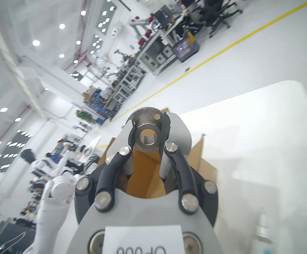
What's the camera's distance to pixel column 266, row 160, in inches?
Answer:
Roughly 10.7 inches.
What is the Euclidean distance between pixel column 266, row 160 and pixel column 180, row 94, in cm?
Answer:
Straight line: 187.4 centimeters.
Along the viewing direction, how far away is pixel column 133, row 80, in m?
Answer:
Maybe 5.326 meters.
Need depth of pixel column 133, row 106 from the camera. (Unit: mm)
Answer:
Approximately 4081 millimeters.
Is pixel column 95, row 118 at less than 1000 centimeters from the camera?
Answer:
Yes.
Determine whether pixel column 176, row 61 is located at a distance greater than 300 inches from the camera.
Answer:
No.
